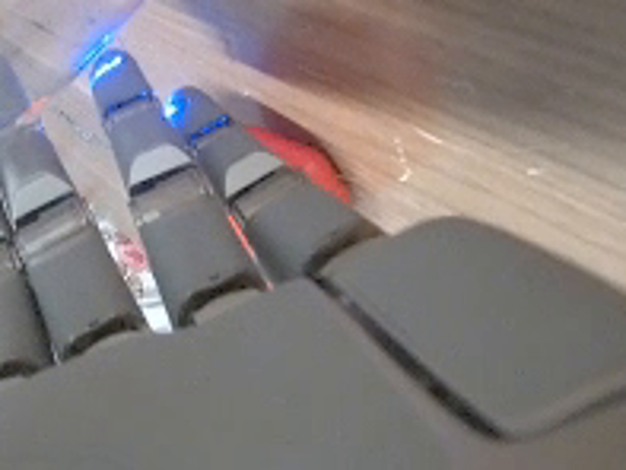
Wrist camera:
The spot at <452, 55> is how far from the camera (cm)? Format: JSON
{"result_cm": 15.0}
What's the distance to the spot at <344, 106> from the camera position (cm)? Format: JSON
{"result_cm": 19.3}
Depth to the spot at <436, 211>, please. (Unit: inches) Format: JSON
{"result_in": 8.1}
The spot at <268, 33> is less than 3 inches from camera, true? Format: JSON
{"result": false}
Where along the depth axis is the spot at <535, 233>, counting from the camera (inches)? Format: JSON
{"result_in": 7.2}
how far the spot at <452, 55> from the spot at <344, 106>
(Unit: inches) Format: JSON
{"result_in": 1.9}
